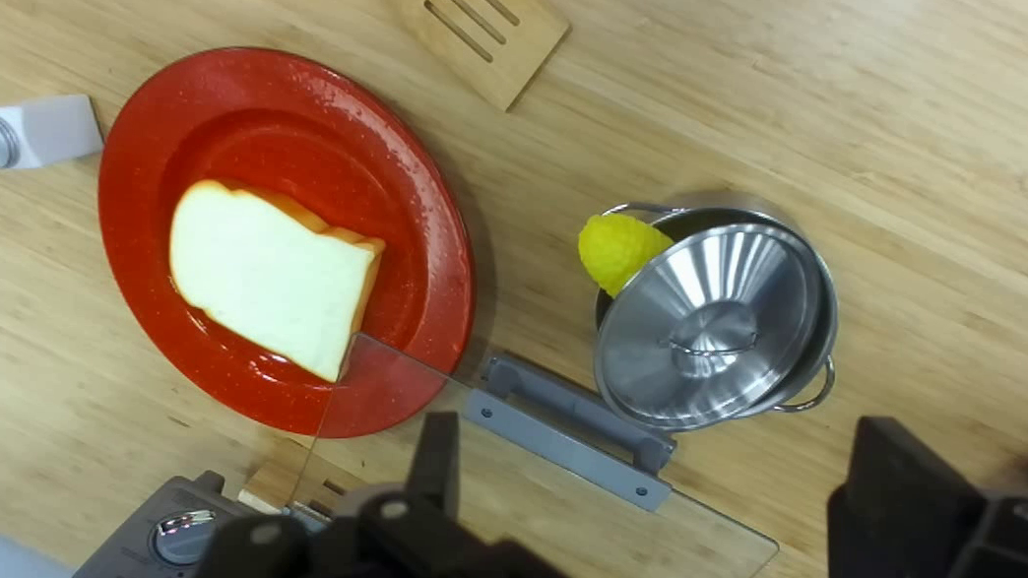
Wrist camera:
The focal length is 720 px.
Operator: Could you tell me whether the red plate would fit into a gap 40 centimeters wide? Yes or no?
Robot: Yes
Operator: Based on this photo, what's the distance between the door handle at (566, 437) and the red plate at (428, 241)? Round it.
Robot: Approximately 14 centimeters
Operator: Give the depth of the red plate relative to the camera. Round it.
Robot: Approximately 44 centimeters
